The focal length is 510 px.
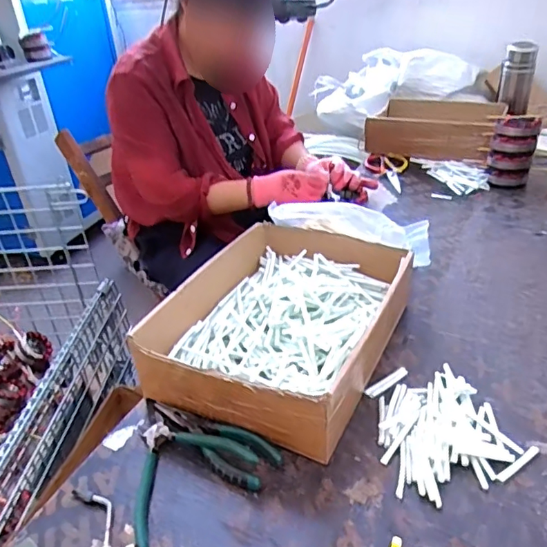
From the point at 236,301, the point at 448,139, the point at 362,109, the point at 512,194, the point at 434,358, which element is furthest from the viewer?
the point at 362,109

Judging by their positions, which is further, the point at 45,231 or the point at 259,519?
the point at 45,231

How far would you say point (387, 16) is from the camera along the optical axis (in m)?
1.802

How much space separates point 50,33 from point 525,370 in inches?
69.43

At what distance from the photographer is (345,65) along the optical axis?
1.920 metres

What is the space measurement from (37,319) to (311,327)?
91.7 cm

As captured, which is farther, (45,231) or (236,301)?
(45,231)

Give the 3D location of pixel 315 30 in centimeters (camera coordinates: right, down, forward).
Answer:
(15.6, -90.7, 189.7)

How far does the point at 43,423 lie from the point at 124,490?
20.42 inches

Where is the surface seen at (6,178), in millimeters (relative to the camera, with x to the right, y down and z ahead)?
(-1123, -400, 2136)

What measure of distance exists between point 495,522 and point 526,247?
0.533 m

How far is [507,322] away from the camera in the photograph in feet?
2.229

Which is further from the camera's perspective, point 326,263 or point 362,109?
point 362,109

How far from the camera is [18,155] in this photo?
180.5 cm

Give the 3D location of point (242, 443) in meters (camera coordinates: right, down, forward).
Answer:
(-0.032, 0.175, 0.525)

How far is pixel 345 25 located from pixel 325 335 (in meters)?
1.584

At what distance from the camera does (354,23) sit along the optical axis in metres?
1.841

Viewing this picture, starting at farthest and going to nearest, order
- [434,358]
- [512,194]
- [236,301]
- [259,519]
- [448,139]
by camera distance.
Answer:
1. [448,139]
2. [512,194]
3. [236,301]
4. [434,358]
5. [259,519]

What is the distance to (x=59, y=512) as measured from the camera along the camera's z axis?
18.81 inches

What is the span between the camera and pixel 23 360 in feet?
4.072

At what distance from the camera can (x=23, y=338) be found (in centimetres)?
126.6

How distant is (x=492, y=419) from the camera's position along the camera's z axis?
53.9cm

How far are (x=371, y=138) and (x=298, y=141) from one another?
180 millimetres
